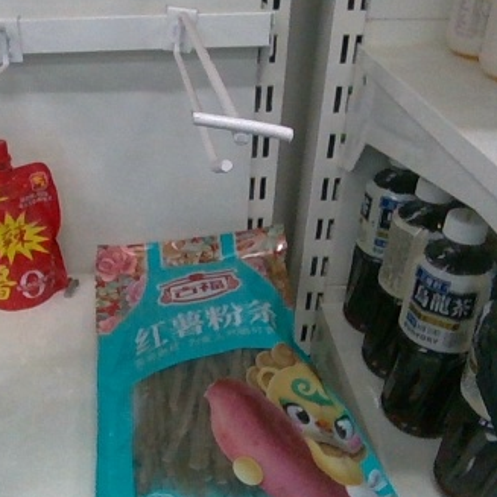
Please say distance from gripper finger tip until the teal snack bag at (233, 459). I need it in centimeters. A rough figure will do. 33
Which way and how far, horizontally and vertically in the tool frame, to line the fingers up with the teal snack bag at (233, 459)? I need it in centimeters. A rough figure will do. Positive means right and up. [4, -27]
